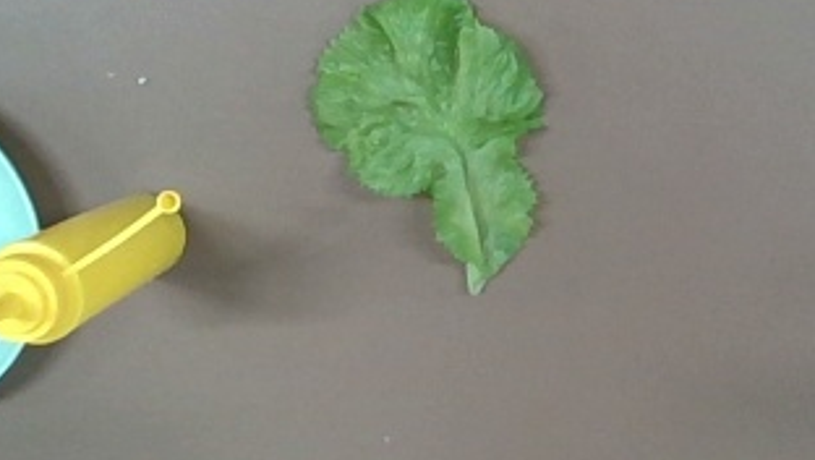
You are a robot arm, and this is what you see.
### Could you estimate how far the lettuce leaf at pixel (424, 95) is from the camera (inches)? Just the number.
21.5

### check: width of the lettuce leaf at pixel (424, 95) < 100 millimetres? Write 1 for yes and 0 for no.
0

